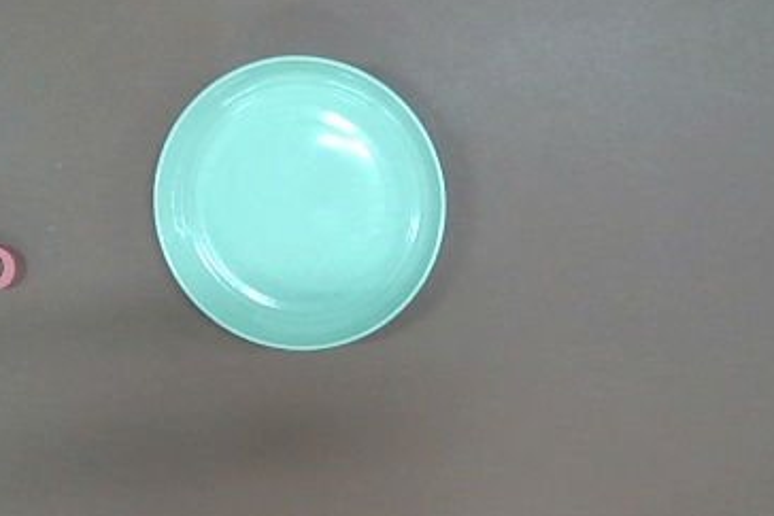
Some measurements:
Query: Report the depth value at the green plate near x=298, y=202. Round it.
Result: 23 inches
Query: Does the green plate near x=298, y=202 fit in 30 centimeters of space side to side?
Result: yes
